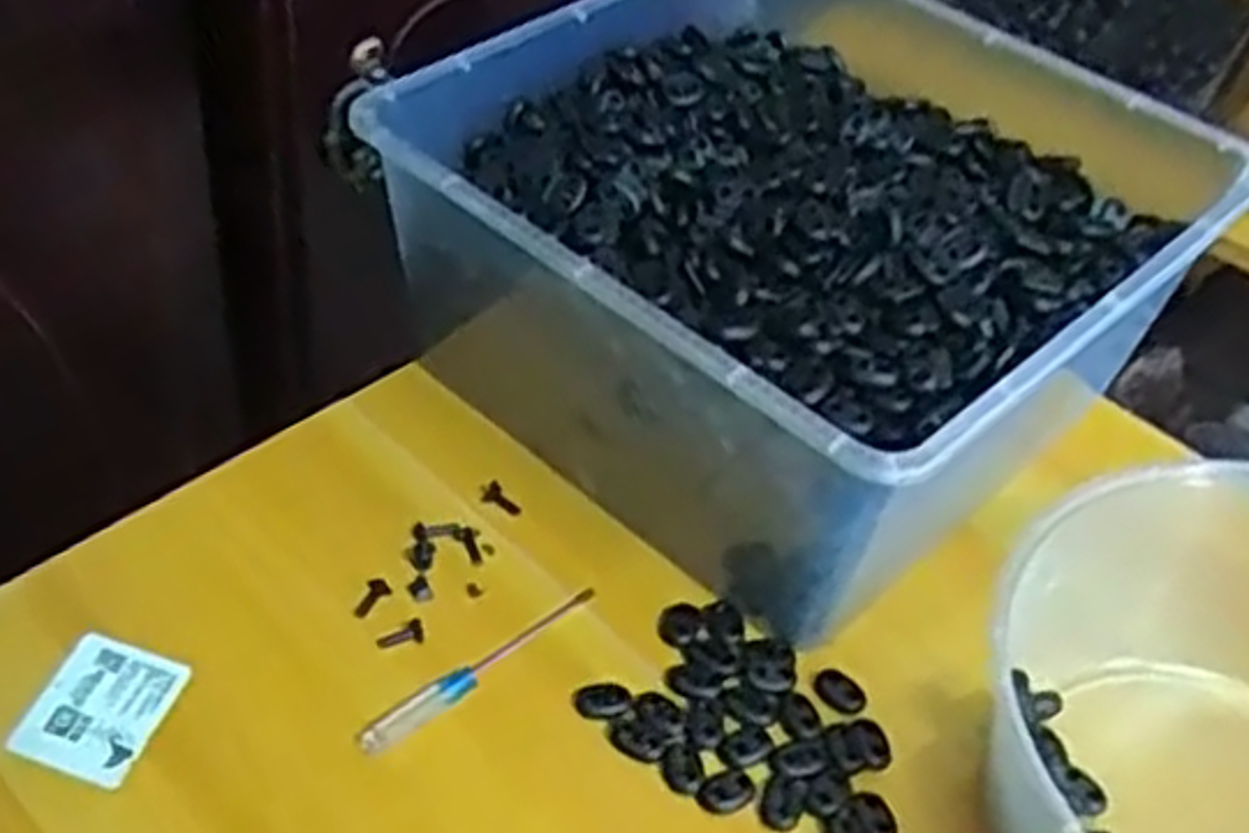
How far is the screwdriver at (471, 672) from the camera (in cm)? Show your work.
Opposite edges: (360, 748), (594, 595)
Real size parallel to the image plane: about 11.2 cm
Size in the image = sqrt((594 - 360)^2 + (748 - 595)^2) = 280 px
Focal length: about 1420 px
Depth = focal length * real size / size in the image = 1420 * 11.2 / 280 = 56.8 cm
